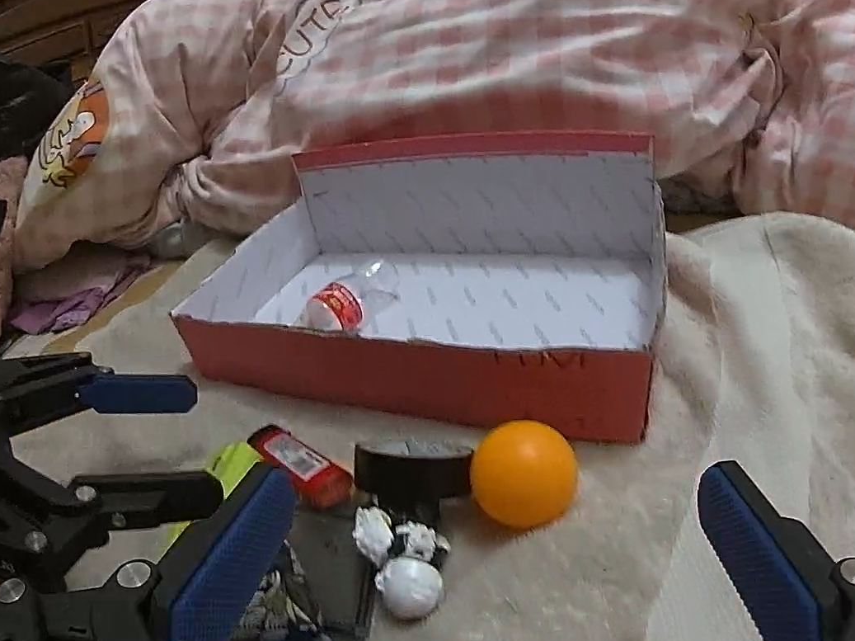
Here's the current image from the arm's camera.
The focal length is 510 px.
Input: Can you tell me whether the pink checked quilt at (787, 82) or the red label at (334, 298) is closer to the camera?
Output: the red label
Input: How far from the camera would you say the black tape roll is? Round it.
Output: around 17 cm
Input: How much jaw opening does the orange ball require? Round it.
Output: around 4 cm
